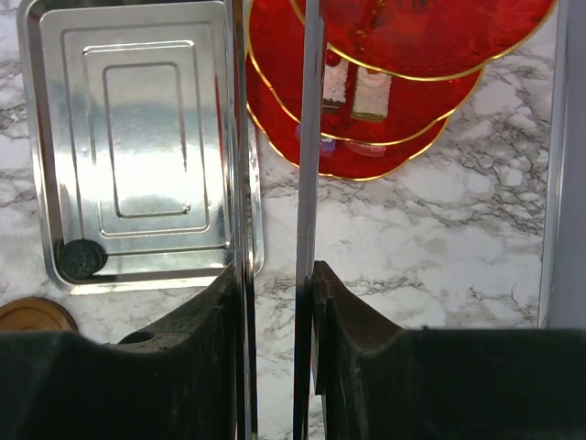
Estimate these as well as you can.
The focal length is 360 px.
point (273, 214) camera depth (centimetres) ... 43.3
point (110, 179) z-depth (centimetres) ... 42.4
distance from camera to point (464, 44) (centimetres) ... 19.0
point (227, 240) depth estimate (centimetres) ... 43.3
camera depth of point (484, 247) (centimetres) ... 44.3
